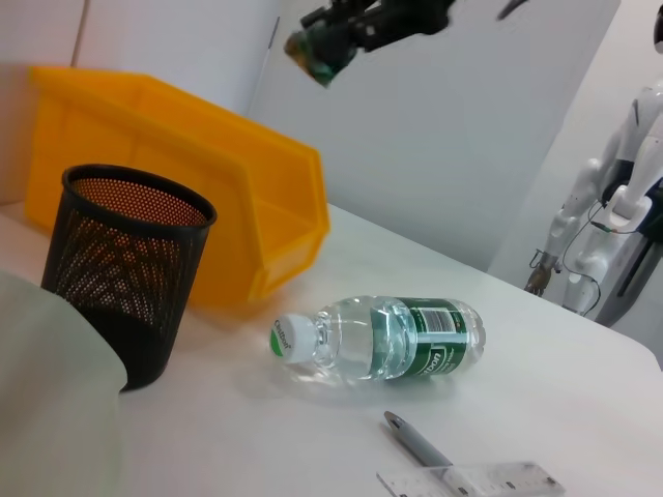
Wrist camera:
Operator: Point (630, 186) or point (346, 372): which one is farther away from the camera?
(A) point (346, 372) (B) point (630, 186)
Robot: B
Operator: Point (209, 311) or point (233, 37): which one is farther away from the camera?
(A) point (233, 37) (B) point (209, 311)
Robot: A
Operator: Point (16, 448) or point (220, 156): which one is farther away from the camera?
(A) point (220, 156) (B) point (16, 448)
Robot: A
Operator: How far into the scene is point (537, 419), counting from the camera?
(A) 0.50 m (B) 0.94 m
Robot: A
Operator: From point (233, 37), how far is point (630, 186)?
(A) 1.37 m (B) 2.82 m (C) 5.79 m
Robot: A
Operator: So how far is point (537, 419) from point (346, 372)?
(A) 0.32 m (B) 0.17 m
Robot: B
